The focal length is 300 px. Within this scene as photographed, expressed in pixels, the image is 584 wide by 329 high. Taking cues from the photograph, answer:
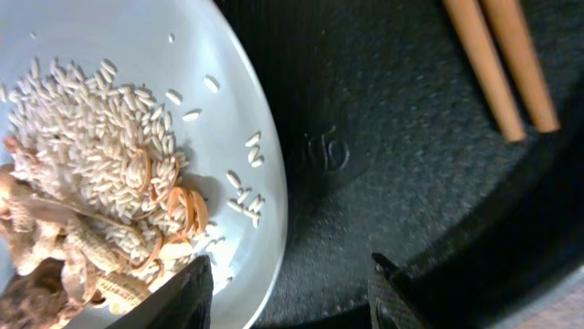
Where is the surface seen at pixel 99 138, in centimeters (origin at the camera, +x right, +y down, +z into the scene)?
(-7.7, -1.1, 11.7)

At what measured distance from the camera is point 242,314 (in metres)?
0.121

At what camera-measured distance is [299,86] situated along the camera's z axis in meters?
0.101

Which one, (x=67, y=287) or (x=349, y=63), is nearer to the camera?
(x=349, y=63)

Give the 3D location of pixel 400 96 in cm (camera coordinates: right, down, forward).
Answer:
(3.4, -2.2, 9.4)

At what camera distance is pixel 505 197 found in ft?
0.306

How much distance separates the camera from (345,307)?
4.80 inches

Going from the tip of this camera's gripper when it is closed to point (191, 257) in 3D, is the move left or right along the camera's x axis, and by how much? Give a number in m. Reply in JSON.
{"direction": "left", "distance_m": 0.042}

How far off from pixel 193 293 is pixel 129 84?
0.082 metres

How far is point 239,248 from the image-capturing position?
0.121 metres

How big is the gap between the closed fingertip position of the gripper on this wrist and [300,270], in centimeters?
3.0

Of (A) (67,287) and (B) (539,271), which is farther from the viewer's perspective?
(A) (67,287)

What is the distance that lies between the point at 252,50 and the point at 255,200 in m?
0.054

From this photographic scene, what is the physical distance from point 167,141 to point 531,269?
5.05 inches

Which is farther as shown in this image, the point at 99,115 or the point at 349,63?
the point at 99,115

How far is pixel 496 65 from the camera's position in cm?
8.2

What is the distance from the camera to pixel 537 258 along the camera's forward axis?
0.086 metres

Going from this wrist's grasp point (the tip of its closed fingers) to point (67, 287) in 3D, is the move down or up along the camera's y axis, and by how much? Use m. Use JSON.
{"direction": "down", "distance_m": 0.019}

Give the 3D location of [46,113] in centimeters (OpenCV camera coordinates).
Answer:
(-10.4, -2.2, 12.3)

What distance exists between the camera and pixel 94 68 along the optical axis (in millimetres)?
114

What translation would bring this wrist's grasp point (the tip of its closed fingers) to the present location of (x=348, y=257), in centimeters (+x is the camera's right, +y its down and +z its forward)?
(2.3, 0.2, 2.1)

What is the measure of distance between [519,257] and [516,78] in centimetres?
5.3

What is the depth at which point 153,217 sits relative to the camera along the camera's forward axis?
0.120 meters

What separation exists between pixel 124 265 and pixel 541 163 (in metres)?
0.156
